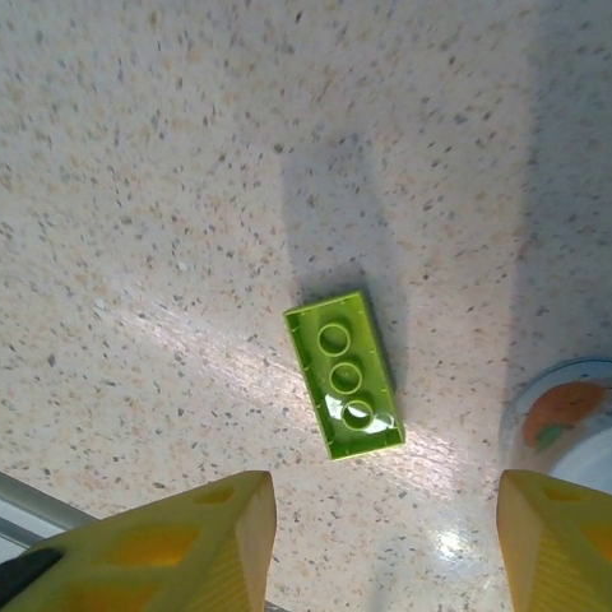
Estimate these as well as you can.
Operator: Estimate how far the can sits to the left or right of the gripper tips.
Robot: 6.4cm to the right
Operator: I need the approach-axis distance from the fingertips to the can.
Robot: Roughly 4.6cm
